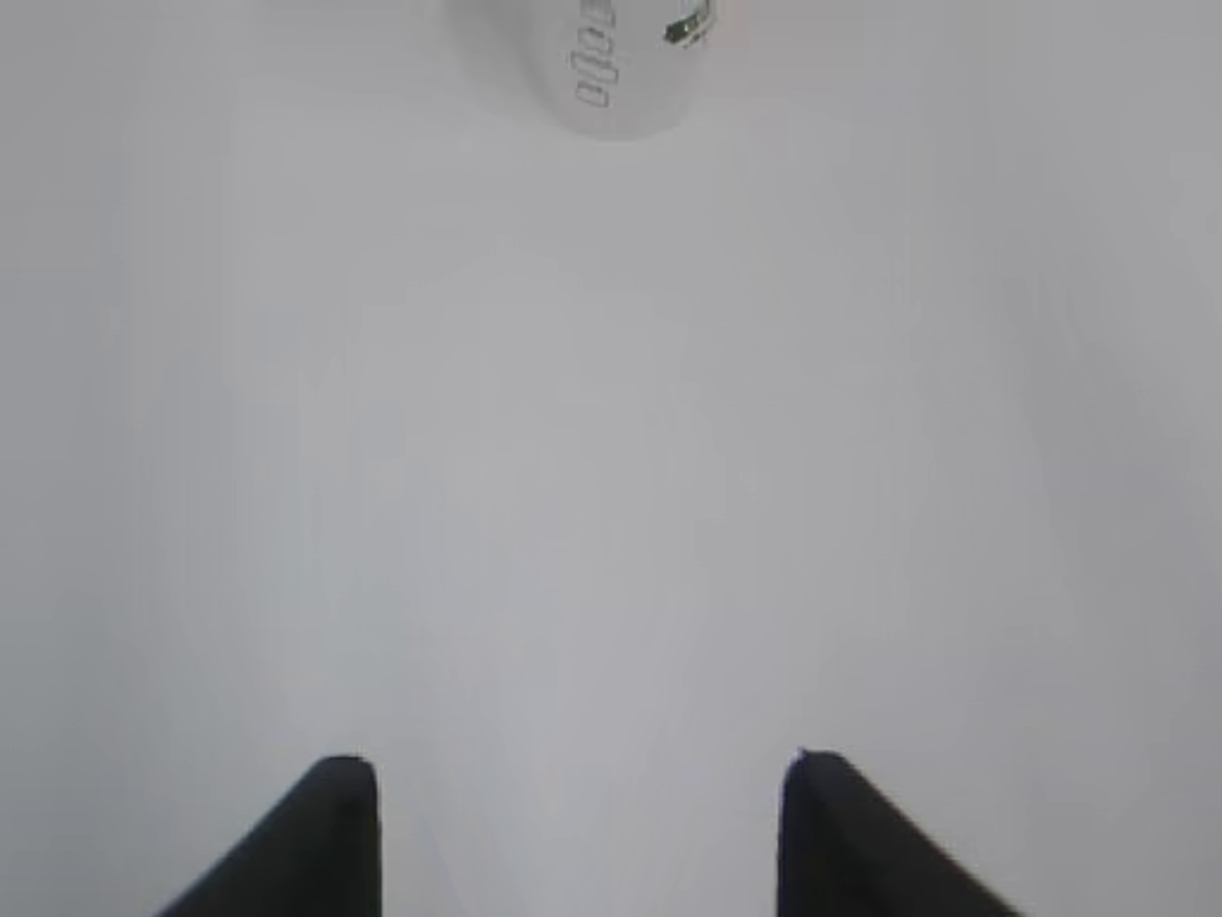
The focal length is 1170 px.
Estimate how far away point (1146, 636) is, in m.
0.362
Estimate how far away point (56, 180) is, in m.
0.411
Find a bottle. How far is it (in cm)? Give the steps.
Position in the image: (619, 58)
Opposite edges: (545, 69), (700, 69)
Apparent size = 700 − 545 = 155 px
Real size ≈ 5.6 cm
Depth = focal length × real size / apparent size = 1170 × 5.6 / 155 = 42.3 cm
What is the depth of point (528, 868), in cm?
32.1
